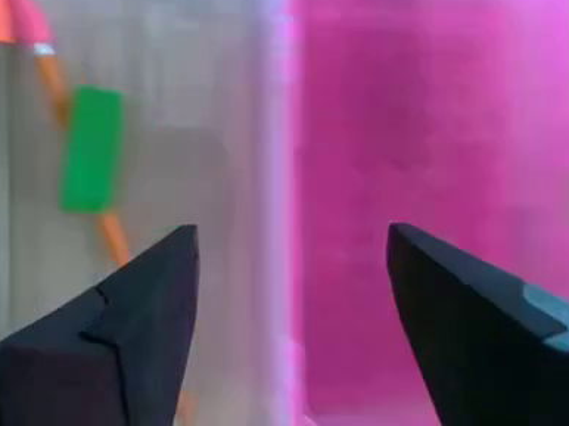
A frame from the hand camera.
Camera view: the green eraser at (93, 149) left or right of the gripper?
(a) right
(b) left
b
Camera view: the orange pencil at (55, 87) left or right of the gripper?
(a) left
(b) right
a
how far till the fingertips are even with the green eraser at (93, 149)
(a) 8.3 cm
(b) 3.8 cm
a
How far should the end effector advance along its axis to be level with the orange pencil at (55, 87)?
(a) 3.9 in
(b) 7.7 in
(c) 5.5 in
a
